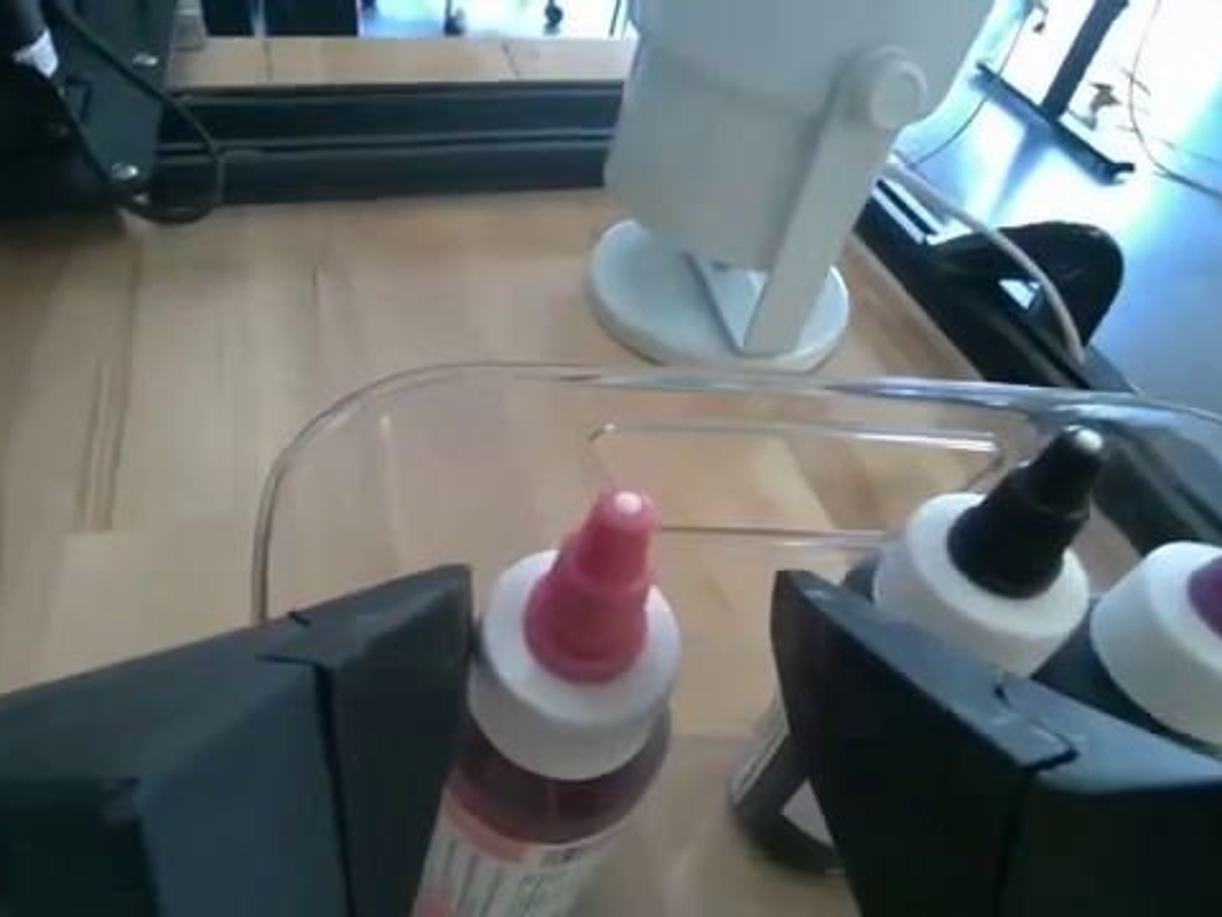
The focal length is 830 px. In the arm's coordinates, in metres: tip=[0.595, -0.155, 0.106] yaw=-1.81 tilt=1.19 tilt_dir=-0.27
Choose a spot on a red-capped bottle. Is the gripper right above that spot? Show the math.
Red-capped bottle: pixel (579, 676)
Spot straight below the gripper: (634, 602)
Offset right in the picture ≈ -0.007 m
Offset up in the picture ≈ -0.014 m
Picture right, in the arm's axes = (cos(yaw), sin(yaw)) = (cos(-1.81), sin(-1.81)) = (-0.237, -0.972)
Picture up, in the arm's axes = (-sin(yaw), cos(yaw)) = (0.972, -0.237)
Move = offset right × picture right + offset up × picture up = -0.007 × (-0.237, -0.972) + (-0.014) × (0.972, -0.237) = (-0.012, 0.010) m
Goal = tip + move = (0.595, -0.155) + (-0.012, 0.010) = (0.583, -0.145) m
Distance to move = √((-0.012)² + 0.010²) = 0.016 m
Lined up (within 0.02 m)? 0.016 < 0.02, so yes
